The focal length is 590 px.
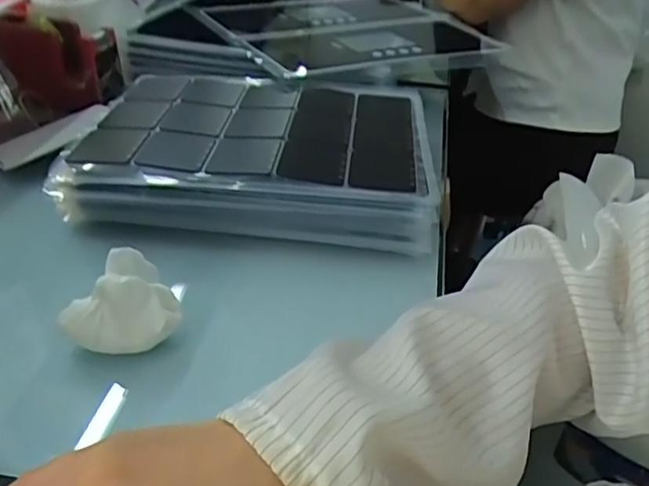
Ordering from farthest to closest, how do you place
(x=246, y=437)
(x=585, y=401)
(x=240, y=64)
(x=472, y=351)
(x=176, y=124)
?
(x=240, y=64)
(x=176, y=124)
(x=585, y=401)
(x=472, y=351)
(x=246, y=437)

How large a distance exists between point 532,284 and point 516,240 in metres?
0.06

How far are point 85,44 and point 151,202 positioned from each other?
26.2 cm

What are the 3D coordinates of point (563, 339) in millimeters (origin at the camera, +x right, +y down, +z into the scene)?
(121, 49, 298)

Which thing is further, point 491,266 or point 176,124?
point 176,124

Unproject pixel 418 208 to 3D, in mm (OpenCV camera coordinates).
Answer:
(66, -24, 413)

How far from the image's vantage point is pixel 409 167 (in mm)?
453

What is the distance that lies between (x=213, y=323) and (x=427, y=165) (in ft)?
0.70

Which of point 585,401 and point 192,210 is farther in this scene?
point 192,210

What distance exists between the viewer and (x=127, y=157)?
443mm

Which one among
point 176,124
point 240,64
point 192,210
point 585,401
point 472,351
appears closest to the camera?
point 472,351

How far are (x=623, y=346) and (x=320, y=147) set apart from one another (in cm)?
26.5

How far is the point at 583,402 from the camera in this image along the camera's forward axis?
338 mm

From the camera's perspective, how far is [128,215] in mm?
442

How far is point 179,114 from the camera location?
496mm

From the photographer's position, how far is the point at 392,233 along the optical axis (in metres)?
0.43

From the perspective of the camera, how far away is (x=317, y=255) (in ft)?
1.44

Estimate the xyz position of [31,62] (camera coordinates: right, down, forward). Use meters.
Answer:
(-0.291, -0.180, 0.586)

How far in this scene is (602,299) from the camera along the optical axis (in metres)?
0.31

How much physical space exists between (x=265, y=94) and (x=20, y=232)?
24.7 centimetres

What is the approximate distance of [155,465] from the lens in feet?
0.68

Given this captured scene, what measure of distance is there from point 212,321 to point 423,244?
0.18 metres

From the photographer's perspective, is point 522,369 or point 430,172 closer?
point 522,369
